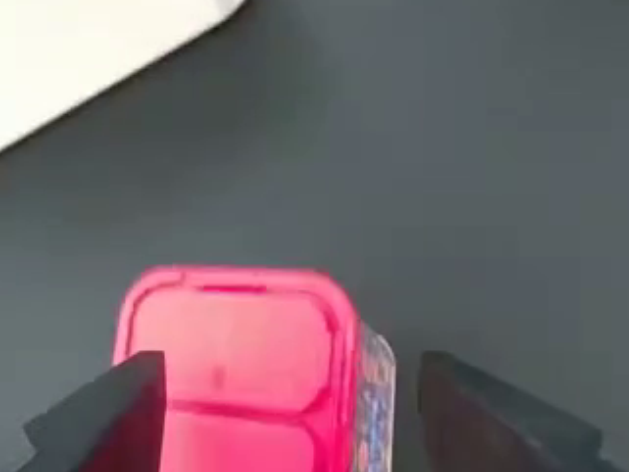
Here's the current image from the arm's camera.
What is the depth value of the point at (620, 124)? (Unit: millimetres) Its depth is about 191 millimetres.
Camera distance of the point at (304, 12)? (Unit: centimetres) Somewhere near 22.3 centimetres.
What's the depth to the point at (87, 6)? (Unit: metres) 0.199 metres.
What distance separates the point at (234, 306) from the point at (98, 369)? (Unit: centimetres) I get 10.9 centimetres.
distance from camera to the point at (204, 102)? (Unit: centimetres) Maybe 22.3 centimetres.
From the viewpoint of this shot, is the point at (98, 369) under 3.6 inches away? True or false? False.
